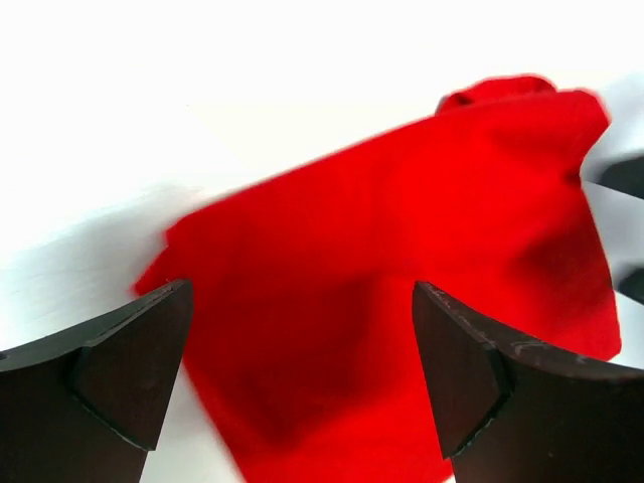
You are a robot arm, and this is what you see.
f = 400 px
From where the picture was taken, the spot at 215,187 is about 19 cm away.
The spot at 183,124 and the spot at 215,187 are 3 cm apart.
Measured from the camera, the spot at 117,189 is 18 cm away.
In camera coordinates, the spot at 456,132 has a depth of 20 cm.
